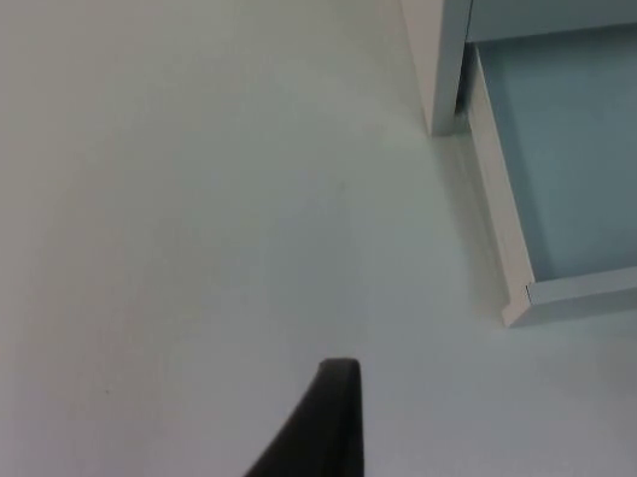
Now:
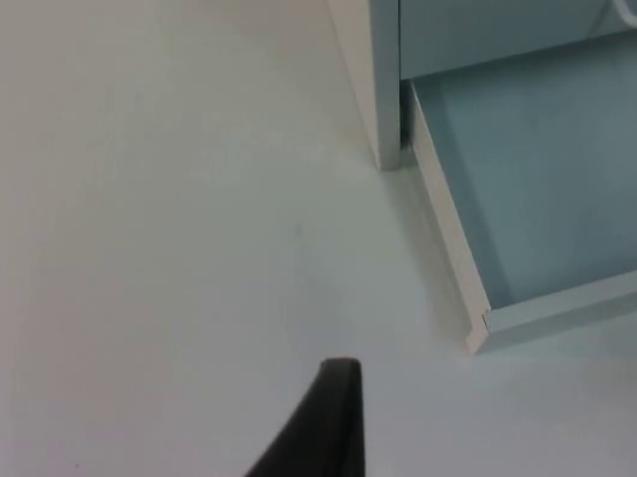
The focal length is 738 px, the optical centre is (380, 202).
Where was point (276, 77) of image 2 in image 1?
[336, 31]
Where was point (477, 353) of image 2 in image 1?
[511, 326]
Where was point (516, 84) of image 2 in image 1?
[580, 60]
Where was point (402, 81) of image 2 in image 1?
[467, 44]
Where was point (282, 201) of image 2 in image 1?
[331, 156]
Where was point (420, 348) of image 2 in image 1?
[456, 315]
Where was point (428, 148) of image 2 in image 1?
[486, 116]
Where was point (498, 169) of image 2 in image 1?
[553, 144]
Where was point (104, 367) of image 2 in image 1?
[144, 300]
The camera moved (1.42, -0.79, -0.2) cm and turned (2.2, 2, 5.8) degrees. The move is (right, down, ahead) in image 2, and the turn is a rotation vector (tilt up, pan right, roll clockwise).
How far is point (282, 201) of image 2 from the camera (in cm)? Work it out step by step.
Same point in image 1: (331, 156)
Lens distortion: small
Corrected for the turn = (331, 156) rotated by (-2.2, -2, -5.8) degrees = (302, 191)
Shift in x = 302 - 282 = 20 px
Pixels from centre = 302 - 380 = -78 px
Depth = (focal length * move right - pixels from centre * move ahead) / shift = (738 * 1.42 - (-78) * (-0.2)) / 20 = (1047.96 - 15.6) / 20 = 1032.36 / 20 = 51.6 cm
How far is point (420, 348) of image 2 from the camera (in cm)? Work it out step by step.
Same point in image 1: (456, 315)
Lens distortion: small
Corrected for the turn = (456, 315) rotated by (-2.2, -2, -5.8) degrees = (443, 337)
Shift in x = 443 - 420 = 23 px
Pixels from centre = 443 - 380 = 63 px
Depth = (focal length * move right - pixels from centre * move ahead) / shift = (738 * 1.42 - 63 * (-0.2)) / 23 = (1047.96 - (-12.6)) / 23 = 1060.56 / 23 = 46.1 cm
